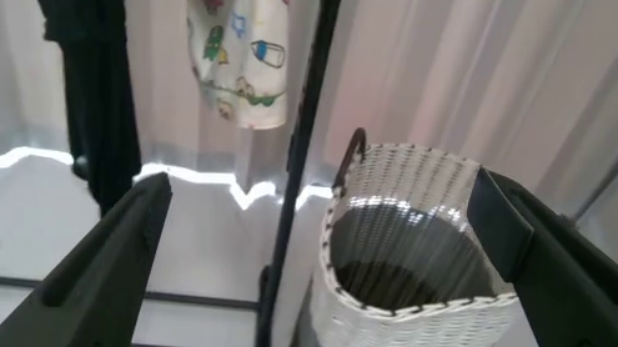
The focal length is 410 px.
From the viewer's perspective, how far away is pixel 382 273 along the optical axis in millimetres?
971

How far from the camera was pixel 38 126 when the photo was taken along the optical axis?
4.288 feet

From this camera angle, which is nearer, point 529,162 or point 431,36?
point 431,36

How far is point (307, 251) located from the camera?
1203 mm

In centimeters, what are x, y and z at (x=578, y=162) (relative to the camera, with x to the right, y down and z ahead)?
(96.2, -3.6, 146.6)

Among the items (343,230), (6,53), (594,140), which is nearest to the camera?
(343,230)

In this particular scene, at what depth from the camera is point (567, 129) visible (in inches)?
56.30

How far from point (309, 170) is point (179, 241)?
0.541 m

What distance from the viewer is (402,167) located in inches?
33.75

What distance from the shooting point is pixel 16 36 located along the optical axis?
3.798 ft

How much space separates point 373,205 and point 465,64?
67.0 centimetres

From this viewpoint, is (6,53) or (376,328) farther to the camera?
(6,53)

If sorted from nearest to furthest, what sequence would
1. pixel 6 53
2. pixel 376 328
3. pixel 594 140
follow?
pixel 376 328
pixel 6 53
pixel 594 140

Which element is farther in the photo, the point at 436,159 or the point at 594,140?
the point at 594,140

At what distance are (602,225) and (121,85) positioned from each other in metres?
1.348

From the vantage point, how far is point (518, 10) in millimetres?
1221

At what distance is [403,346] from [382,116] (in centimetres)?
95.9

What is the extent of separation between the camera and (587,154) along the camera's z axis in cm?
144.5

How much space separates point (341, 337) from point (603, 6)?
4.242ft

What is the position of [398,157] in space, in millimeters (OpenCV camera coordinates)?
(184, -31, 837)

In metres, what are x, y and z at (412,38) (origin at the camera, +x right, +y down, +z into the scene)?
(0.307, -0.400, 1.223)

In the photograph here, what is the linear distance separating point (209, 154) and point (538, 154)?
46.47 inches

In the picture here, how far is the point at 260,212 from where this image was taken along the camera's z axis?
130.9 centimetres
